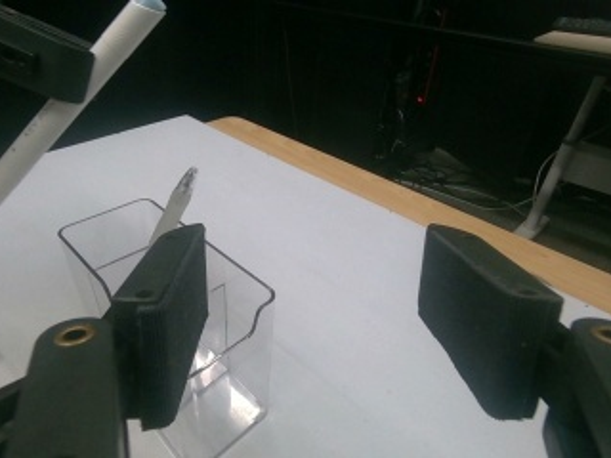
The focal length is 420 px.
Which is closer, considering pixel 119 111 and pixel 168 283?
pixel 168 283

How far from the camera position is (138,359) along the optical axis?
0.233 ft

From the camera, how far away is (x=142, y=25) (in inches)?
6.51

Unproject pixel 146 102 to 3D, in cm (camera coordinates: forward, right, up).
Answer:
(115.2, -45.8, 36.4)

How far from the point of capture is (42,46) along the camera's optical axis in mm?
155

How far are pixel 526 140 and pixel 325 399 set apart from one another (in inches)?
66.35

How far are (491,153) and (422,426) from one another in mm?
1779

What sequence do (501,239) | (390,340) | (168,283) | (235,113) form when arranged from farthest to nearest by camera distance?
1. (235,113)
2. (501,239)
3. (390,340)
4. (168,283)

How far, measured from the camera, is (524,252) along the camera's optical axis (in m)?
0.47

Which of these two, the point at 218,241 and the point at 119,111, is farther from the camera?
the point at 119,111

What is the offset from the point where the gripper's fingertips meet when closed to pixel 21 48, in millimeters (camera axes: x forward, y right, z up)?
(42, -111, 78)

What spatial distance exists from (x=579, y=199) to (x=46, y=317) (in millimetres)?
2150

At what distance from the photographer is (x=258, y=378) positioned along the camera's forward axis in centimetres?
22.8

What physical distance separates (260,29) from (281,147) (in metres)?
0.94

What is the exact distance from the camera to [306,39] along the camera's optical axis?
1489 millimetres

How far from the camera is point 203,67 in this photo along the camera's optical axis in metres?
1.27

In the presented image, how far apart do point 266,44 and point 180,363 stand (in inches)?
60.64

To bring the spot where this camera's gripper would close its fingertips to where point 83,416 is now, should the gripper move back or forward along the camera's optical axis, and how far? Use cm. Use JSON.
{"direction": "back", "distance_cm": 6.2}

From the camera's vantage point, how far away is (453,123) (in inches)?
78.48

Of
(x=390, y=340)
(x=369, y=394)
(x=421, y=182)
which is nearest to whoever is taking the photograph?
(x=369, y=394)

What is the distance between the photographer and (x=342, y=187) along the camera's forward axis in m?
0.56

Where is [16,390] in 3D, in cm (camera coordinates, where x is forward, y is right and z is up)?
(6.1, -4.6, -2.6)

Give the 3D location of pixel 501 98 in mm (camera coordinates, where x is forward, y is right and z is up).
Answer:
(1729, 778, 524)

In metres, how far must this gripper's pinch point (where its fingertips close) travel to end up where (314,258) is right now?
0.28

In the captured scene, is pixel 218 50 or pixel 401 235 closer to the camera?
pixel 401 235

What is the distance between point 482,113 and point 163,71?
1339mm

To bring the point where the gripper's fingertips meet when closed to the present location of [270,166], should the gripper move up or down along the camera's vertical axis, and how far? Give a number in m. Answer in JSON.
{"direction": "up", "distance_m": 0.089}
